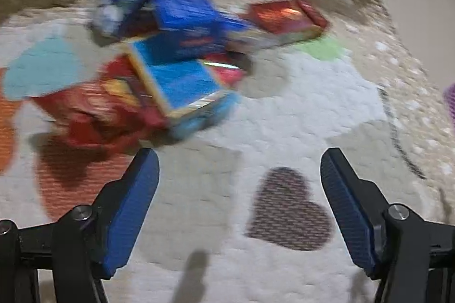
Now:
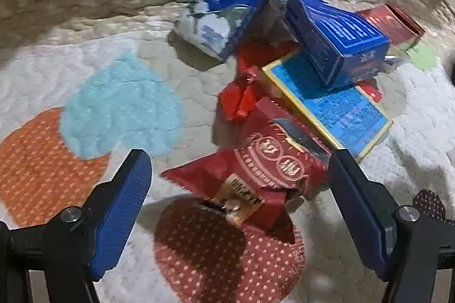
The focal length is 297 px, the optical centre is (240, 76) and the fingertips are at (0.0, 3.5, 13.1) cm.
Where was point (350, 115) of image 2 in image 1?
[182, 80]
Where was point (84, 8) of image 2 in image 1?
[33, 1]
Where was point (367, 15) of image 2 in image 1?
[264, 7]
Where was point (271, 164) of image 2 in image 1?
[83, 96]
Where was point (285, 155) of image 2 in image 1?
[98, 93]
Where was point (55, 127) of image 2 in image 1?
out of view
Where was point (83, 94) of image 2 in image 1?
[21, 60]
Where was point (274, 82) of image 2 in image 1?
[130, 52]
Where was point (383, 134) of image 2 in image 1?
[215, 101]
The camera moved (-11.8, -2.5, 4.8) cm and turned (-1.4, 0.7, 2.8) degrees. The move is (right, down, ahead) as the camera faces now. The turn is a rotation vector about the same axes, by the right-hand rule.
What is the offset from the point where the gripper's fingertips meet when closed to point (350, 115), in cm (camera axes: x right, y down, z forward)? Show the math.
Match in image 1: (182, 80)
Lens distortion: small
Without the rotation = (182, 80) rotated by (1.4, -0.7, -2.8) degrees = (178, 76)
Shift in x = 178 - 350 = -172 px
Pixels from centre = 178 - 240 = -62 px
Depth = (focal length × move right - pixels from centre × move ahead) / shift = (297 × (-11.8) - (-62) × 4.8) / (-172) = (-3504.6 - (-297.6)) / (-172) = -3207 / (-172) = 18.6 cm
Right of the camera ≈ 7.3 cm
Down from the camera ≈ 2.6 cm
From the fingertips = (right, down, depth) - fingertips = (7.3, 2.6, 18.6) - (0.0, 3.5, 13.1) = (7.3, -0.9, 5.5) cm
Between the fingers? no
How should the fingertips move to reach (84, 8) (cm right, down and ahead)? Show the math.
Match in image 1: (33, 1)
Lens distortion: too large to triangulate
Estimated depth ≈ 23.2 cm
Right of the camera ≈ -13.8 cm
Down from the camera ≈ -6.0 cm
From the fingertips = (right, down, depth) - fingertips = (-13.8, -6.0, 23.2) - (0.0, 3.5, 13.1) = (-13.8, -9.5, 10.1) cm
Between the fingers? no
